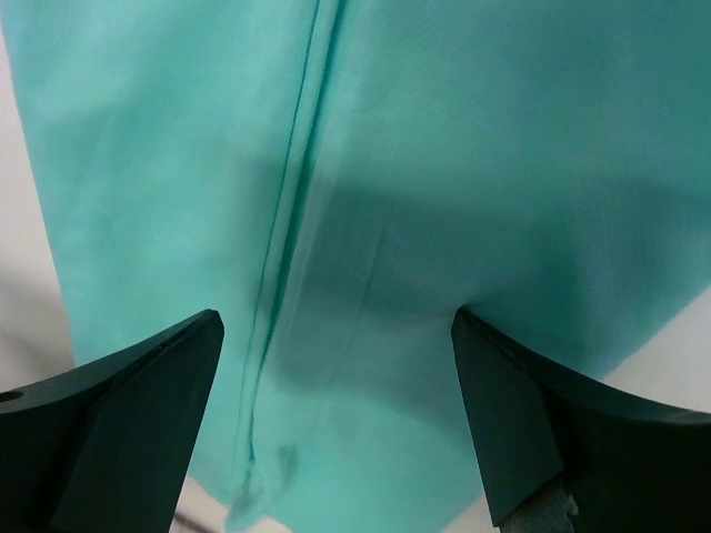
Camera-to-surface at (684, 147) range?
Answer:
Roughly 9.7 centimeters
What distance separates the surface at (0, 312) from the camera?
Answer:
Roughly 27.9 centimeters
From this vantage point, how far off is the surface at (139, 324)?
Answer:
Roughly 22.1 centimeters
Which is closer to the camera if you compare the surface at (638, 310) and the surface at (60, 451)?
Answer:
The surface at (60, 451)
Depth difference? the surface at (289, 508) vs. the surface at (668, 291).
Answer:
Roughly 15.6 centimeters
